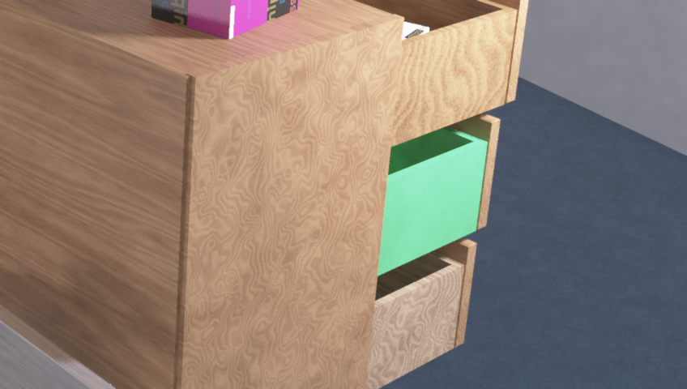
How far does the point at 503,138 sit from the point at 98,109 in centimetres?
331.1

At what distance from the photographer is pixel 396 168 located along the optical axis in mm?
1419

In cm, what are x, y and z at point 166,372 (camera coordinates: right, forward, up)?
(-12.7, 112.2, -12.7)

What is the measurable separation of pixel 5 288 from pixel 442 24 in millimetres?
435

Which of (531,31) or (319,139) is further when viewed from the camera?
(531,31)

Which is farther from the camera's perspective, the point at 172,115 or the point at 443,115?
the point at 443,115

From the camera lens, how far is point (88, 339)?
1.177 metres

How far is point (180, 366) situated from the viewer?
111.6cm

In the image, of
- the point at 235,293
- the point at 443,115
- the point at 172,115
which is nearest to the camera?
the point at 172,115

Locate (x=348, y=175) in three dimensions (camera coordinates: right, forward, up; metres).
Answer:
(0.004, 1.187, 0.014)

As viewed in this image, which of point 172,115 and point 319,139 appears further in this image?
point 319,139

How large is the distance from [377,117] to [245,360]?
0.681 feet

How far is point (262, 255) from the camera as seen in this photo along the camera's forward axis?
1.140 meters

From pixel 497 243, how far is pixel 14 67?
8.763ft

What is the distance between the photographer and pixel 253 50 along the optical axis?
1080mm

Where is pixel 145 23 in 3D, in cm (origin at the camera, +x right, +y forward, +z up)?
(-14.1, 111.3, 12.2)

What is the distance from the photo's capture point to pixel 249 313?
115.2 centimetres

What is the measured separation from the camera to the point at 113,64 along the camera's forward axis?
42.15 inches

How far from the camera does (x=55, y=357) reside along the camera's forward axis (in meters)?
1.090

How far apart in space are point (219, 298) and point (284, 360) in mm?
110

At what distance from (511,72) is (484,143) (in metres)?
0.065

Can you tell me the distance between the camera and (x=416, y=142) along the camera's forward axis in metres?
1.395

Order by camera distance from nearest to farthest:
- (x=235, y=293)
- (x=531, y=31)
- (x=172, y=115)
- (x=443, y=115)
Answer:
(x=172, y=115) < (x=235, y=293) < (x=443, y=115) < (x=531, y=31)
